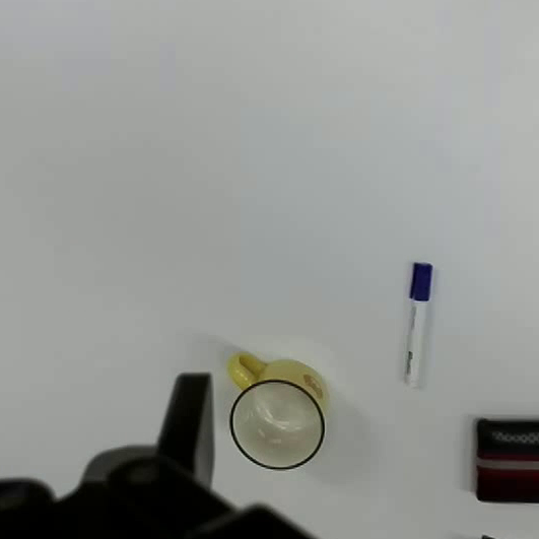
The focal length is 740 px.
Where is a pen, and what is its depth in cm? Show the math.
Position in the image: (419, 288)
Edges: (410, 386), (423, 263)
Span in the image = sqrt((423 - 410)**2 + (386 - 263)**2) = 124 px
Real span ~ 13.3 cm
Distance = focal length * real span / span in the image = 740 * 13.3 / 124 = 79.4 cm
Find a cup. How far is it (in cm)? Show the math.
Position in the image: (279, 408)
Edges: (277, 360), (277, 469)
Span in the image = 469 - 360 = 109 px
Real span ~ 11.2 cm
Distance = focal length * real span / span in the image = 740 * 11.2 / 109 = 76.0 cm
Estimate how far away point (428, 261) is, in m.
0.761
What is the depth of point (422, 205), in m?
0.748
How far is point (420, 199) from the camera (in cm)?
74.7
